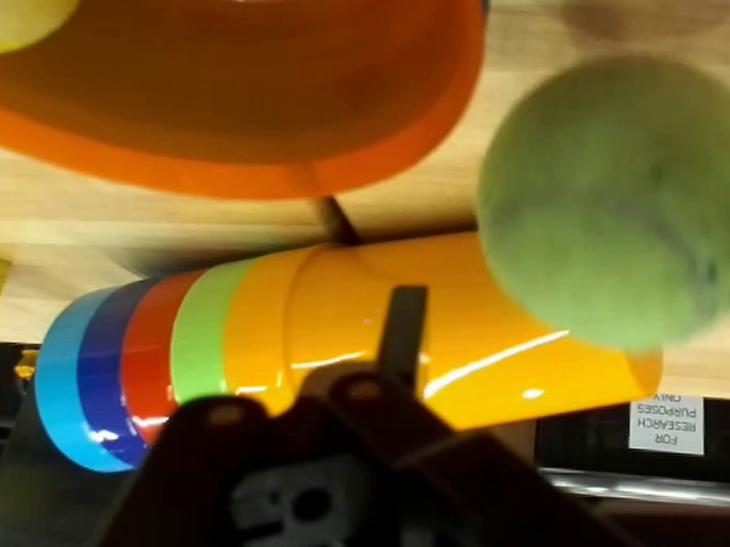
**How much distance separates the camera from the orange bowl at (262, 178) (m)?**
0.16 m

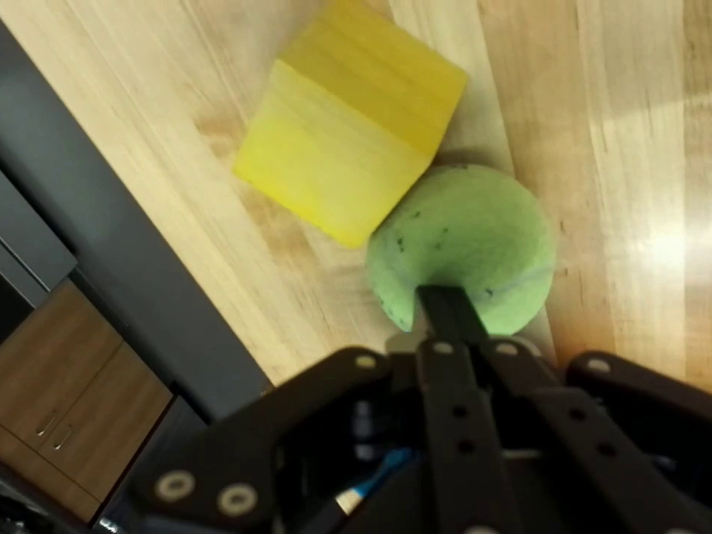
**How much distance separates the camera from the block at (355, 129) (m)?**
0.15 m

